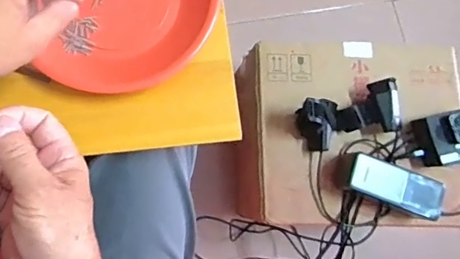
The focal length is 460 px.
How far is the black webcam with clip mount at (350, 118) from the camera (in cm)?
66.2
